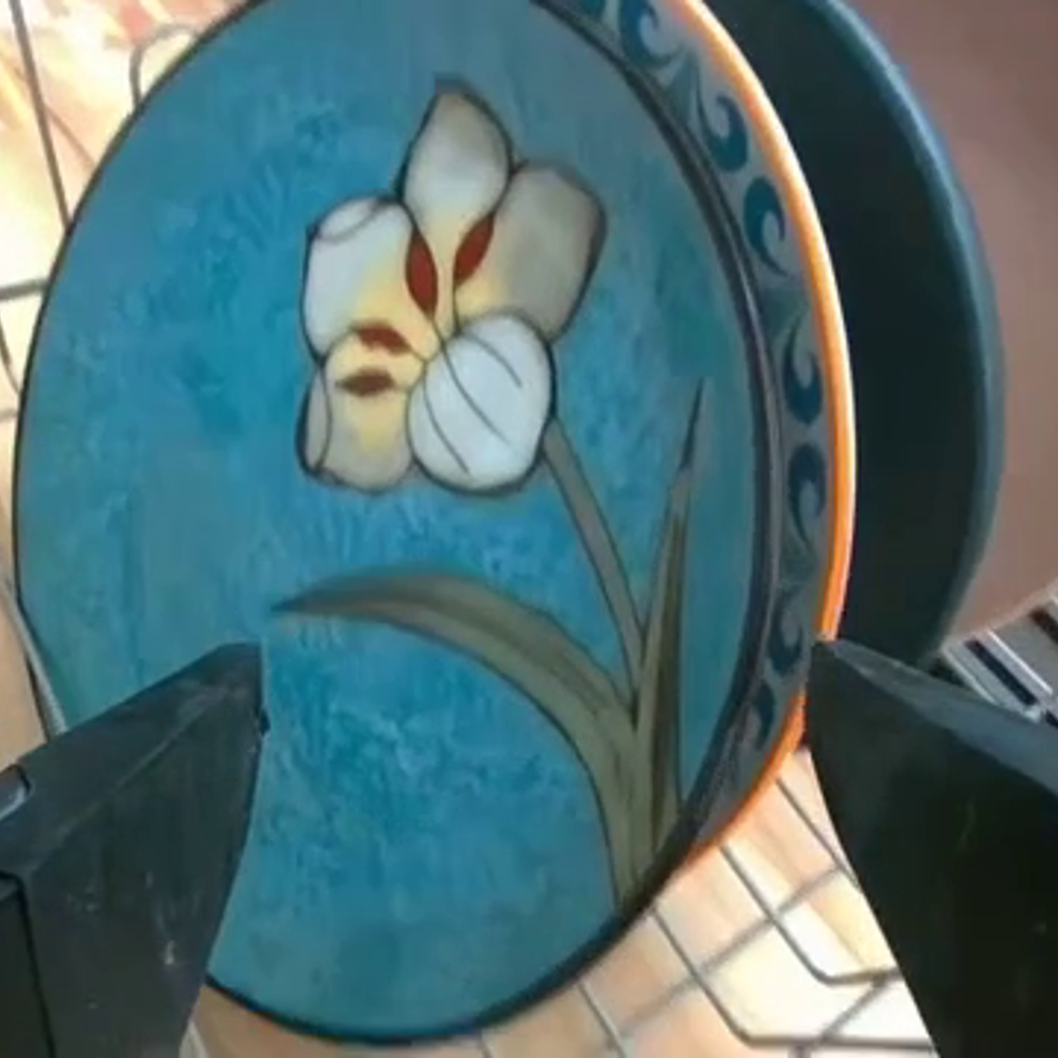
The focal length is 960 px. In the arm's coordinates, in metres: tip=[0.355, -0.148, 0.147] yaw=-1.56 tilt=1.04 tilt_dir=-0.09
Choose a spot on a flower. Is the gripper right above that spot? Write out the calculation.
Flower: pixel (445, 265)
Spot straight below the gripper: (468, 888)
Error right in the picture: about -0.015 m
Error up in the picture: about 0.101 m
Picture right, in the arm's axes = (cos(yaw), sin(yaw)) = (cos(-1.56), sin(-1.56)) = (0.011, -1.000)
Picture up, in the arm's axes = (-sin(yaw), cos(yaw)) = (1.000, 0.011)
Move = error right * picture right + error up * picture up = -0.015 * (0.011, -1.000) + 0.101 * (1.000, 0.011) = (0.101, 0.016) m
Target = tip + move = (0.355, -0.148) + (0.101, 0.016) = (0.456, -0.132) m
Distance to move = sqrt(0.101^2 + 0.016^2) = 0.102 m
Lined up (within 0.02 m)? 0.102 >= 0.02, so no
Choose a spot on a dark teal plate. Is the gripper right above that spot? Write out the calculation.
Dark teal plate: pixel (877, 166)
Spot straight below the gripper: (468, 888)
Error right in the picture: about 0.045 m
Error up in the picture: about 0.079 m
Picture right, in the arm's axes = (cos(yaw), sin(yaw)) = (cos(-1.56), sin(-1.56)) = (0.011, -1.000)
Picture up, in the arm's axes = (-sin(yaw), cos(yaw)) = (1.000, 0.011)
Move = error right * picture right + error up * picture up = 0.045 * (0.011, -1.000) + 0.079 * (1.000, 0.011) = (0.079, -0.044) m
Target = tip + move = (0.355, -0.148) + (0.079, -0.044) = (0.434, -0.192) m
Distance to move = sqrt(0.079^2 + (-0.044)^2) = 0.090 m
Lined up (within 0.02 m)? 0.090 >= 0.02, so no
